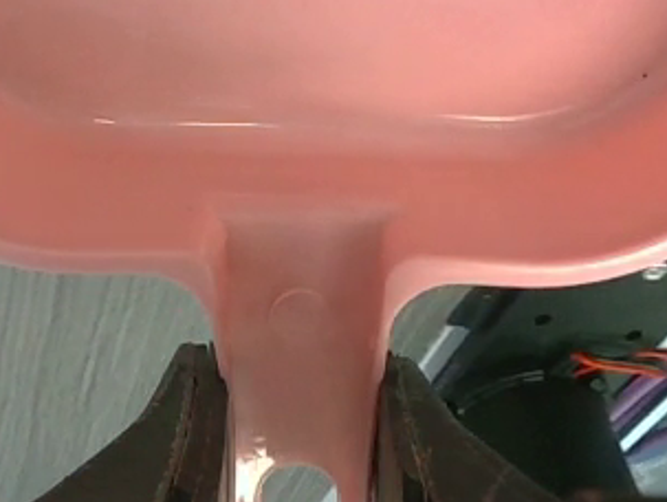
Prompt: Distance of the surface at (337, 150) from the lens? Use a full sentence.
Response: The surface at (337, 150) is at a depth of 13.2 centimetres.

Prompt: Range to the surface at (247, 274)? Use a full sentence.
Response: The depth of the surface at (247, 274) is 12.3 centimetres.

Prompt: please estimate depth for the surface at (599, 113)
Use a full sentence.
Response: The estimated depth of the surface at (599, 113) from the camera is 13.0 centimetres.

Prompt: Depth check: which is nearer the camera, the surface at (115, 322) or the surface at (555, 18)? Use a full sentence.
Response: Of the surface at (115, 322) and the surface at (555, 18), the shallower in depth is the surface at (555, 18).

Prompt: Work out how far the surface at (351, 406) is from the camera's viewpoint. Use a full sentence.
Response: Seen from the camera, the surface at (351, 406) lies at a depth of 13.0 centimetres.

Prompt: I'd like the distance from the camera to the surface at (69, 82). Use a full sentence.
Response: By my estimate, the surface at (69, 82) is 12.9 centimetres from the camera.

